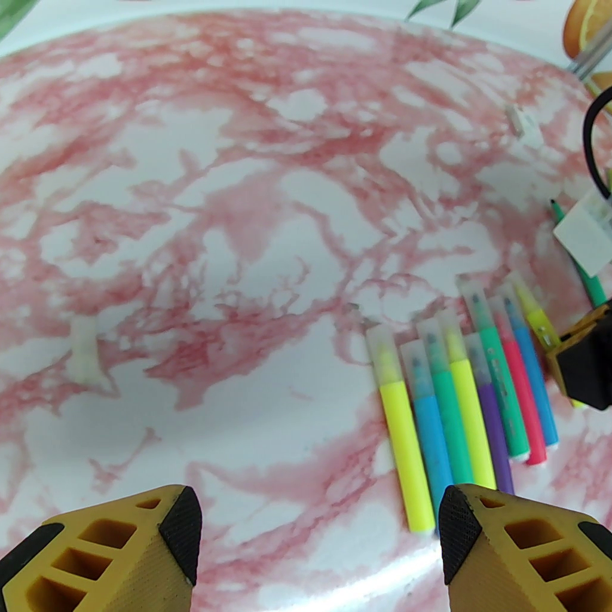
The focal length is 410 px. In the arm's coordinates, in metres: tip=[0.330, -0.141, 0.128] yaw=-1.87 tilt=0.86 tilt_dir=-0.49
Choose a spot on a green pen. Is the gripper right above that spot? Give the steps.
Green pen: at (519, 449)
Where the gripper would land: (247, 473)
Gap right in the picture ≈ 0.178 m
Gap up in the picture ≈ 0.003 m
Picture right, in the arm's axes = (cos(yaw), sin(yaw)) = (cos(-1.87), sin(-1.87)) = (-0.295, -0.956)
Picture up, in the arm's axes = (-sin(yaw), cos(yaw)) = (0.956, -0.295)
Move = gap right · picture right + gap up · picture up = 0.178 · (-0.295, -0.956) + 0.003 · (0.956, -0.295) = (-0.050, -0.171) m
New position = tip + move = (0.330, -0.141) + (-0.050, -0.171) = (0.280, -0.312) m
Length of the move = √((-0.050)² + (-0.171)²) = 0.178 m
Lined up (within 0.02 m)? 0.178 ≥ 0.02, so no
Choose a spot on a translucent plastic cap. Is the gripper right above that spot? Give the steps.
Translucent plastic cap: at (381, 343)
Where the gripper would land: (247, 473)
Gap right in the picture ≈ 0.078 m
Gap up in the picture ≈ 0.076 m
Picture right, in the arm's axes = (cos(yaw), sin(yaw)) = (cos(-1.87), sin(-1.87)) = (-0.295, -0.956)
Picture up, in the arm's axes = (-sin(yaw), cos(yaw)) = (0.956, -0.295)
Move = gap right · picture right + gap up · picture up = 0.078 · (-0.295, -0.956) + 0.076 · (0.956, -0.295) = (0.050, -0.097) m
New position = tip + move = (0.330, -0.141) + (0.050, -0.097) = (0.380, -0.238) m
Length of the move = √(0.050² + (-0.097)²) = 0.109 m
Lined up (within 0.02 m)? 0.109 ≥ 0.02, so no
